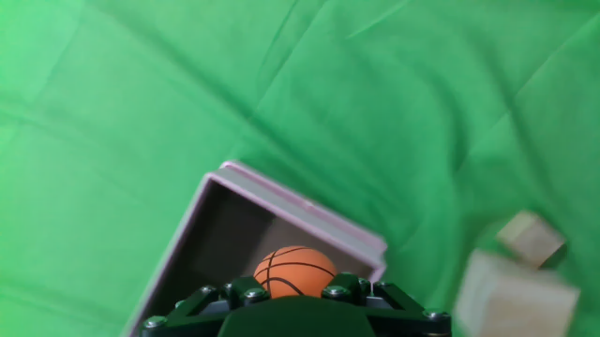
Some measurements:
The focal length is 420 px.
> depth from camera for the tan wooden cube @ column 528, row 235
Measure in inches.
13.9
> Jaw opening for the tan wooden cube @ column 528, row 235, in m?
0.042
